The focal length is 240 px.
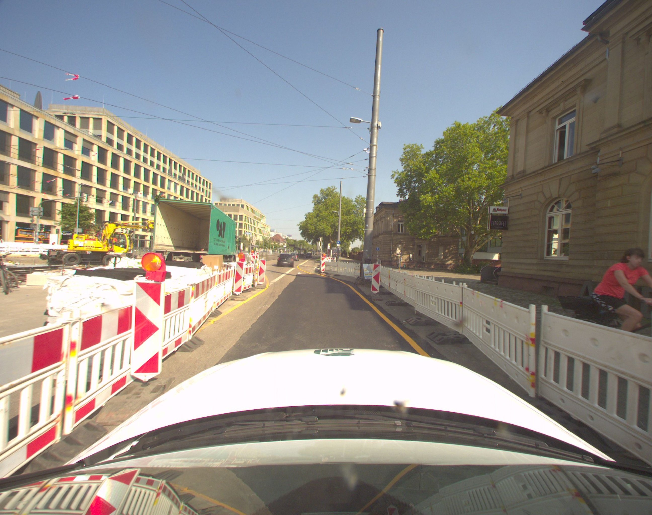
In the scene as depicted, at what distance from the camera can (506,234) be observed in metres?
13.8

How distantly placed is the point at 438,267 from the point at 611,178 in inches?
1333

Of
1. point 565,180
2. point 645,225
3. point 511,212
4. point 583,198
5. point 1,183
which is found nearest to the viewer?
point 645,225

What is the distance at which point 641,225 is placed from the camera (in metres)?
7.60

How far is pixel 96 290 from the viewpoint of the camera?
27.2 ft

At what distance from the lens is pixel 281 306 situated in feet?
24.1

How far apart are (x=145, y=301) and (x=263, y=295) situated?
22.0 feet

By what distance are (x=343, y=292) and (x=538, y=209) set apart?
34.4 feet

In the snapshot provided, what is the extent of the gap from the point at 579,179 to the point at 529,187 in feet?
8.12

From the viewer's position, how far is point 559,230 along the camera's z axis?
11.0 meters

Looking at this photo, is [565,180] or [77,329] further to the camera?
[565,180]

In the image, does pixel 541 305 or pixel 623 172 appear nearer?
pixel 541 305

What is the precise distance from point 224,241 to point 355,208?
4546 cm

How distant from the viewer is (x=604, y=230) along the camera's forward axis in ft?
27.9

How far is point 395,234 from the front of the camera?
41207mm

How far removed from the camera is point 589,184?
9538 mm

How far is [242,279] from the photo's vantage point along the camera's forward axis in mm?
8588

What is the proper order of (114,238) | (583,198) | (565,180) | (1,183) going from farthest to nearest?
(1,183) > (114,238) > (565,180) > (583,198)

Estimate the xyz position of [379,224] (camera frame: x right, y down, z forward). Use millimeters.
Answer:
(9157, -5817, 45463)

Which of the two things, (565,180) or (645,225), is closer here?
(645,225)

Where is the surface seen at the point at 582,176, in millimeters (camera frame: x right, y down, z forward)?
(10157, -3150, 9836)

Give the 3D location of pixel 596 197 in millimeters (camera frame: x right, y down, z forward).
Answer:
(9603, -2099, 8821)

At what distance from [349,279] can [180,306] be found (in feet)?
43.7
